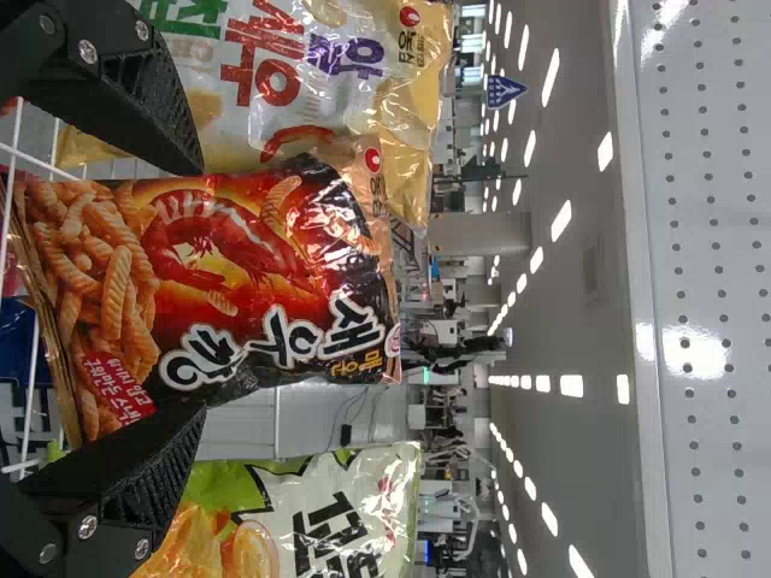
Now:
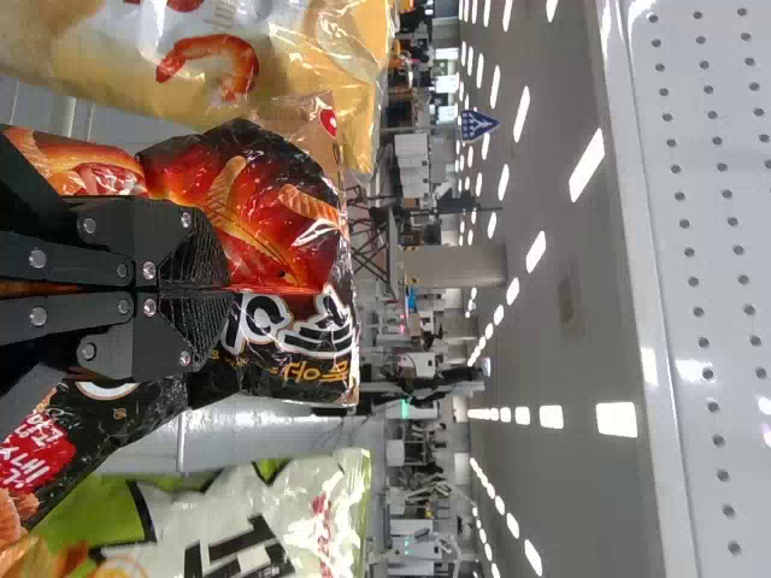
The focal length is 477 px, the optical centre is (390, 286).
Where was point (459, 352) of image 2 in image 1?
[481, 319]
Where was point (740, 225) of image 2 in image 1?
[725, 273]
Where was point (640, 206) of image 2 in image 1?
[643, 255]
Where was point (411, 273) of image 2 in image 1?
[434, 242]
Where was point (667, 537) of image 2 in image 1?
[649, 516]
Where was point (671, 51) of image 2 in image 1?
[678, 119]
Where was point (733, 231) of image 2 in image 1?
[718, 278]
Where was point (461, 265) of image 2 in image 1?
[485, 233]
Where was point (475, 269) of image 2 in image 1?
[499, 237]
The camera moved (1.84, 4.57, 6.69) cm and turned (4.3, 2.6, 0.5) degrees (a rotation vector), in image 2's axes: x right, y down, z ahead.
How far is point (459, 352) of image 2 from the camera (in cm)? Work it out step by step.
In image 1: (481, 319)
Lens distortion: small
Corrected for the turn = (481, 319) rotated by (-4.3, -2.6, -0.5) degrees = (460, 354)
Disparity in y = 354 - 352 = 2 px, too small to triangulate
Estimated depth ~ 656.5 cm
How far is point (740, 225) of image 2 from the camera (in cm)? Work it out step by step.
In image 1: (725, 273)
Lens distortion: small
Corrected for the turn = (725, 273) rotated by (-4.3, -2.6, -0.5) degrees = (694, 306)
Disparity in y = 306 - 225 = 81 px
Pixels from centre = 306 - 286 = 20 px
Depth = (focal length * move down - pixels from centre * move ahead) / disparity = (477 * 4.57 - 20 * 6.69) / 81 = (2179.89 - 133.8) / 81 = 2046.09 / 81 = 25.3 cm
